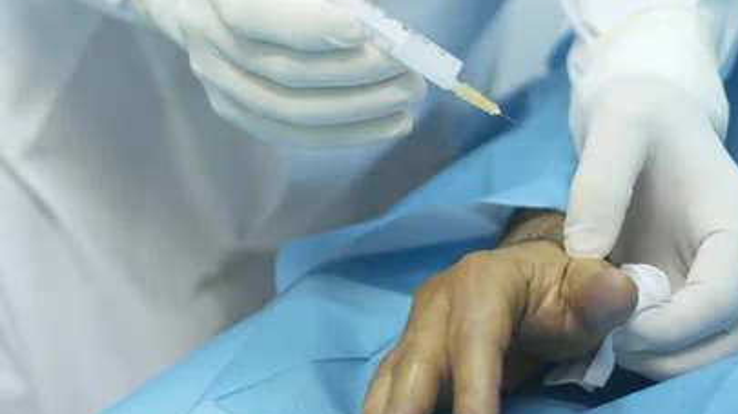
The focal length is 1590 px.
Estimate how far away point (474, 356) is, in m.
0.622
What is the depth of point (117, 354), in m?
0.858
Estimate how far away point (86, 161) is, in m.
0.842
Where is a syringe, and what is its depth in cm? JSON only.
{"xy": [370, 20], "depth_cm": 68.1}
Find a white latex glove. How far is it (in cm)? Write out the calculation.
Location: (667, 221)
Endpoints: (627, 75), (707, 363)
Apparent size = sqrt((707 - 627)^2 + (363 - 75)^2) = 299 px
Actual size: about 13.2 cm
Distance from the camera = focal length * actual size / apparent size = 1590 * 13.2 / 299 = 70.2 cm
